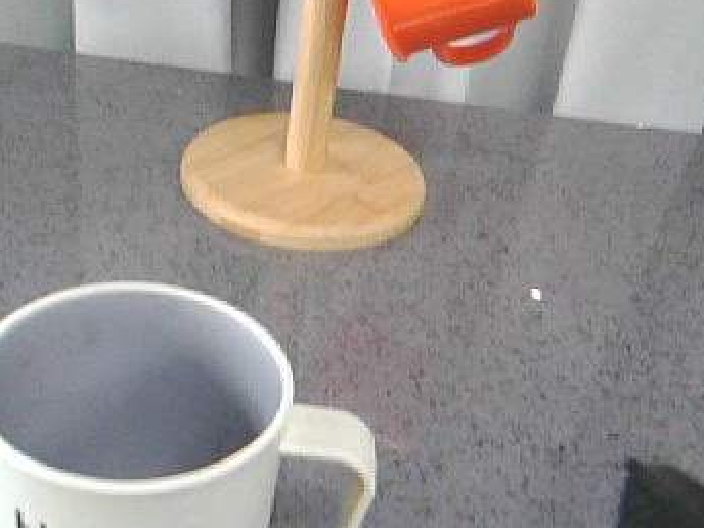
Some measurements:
What depth does the camera see the cup located at (140, 488) at? No need to be exact.

22 cm.

Camera distance of pixel (33, 191)? No need to be exact.

50 cm.

Which one is farther, camera-wise: pixel (690, 275) or pixel (297, 369)?

Pixel (690, 275).

Identify the one closer to the camera: pixel (205, 328) or pixel (70, 213).

Pixel (205, 328).

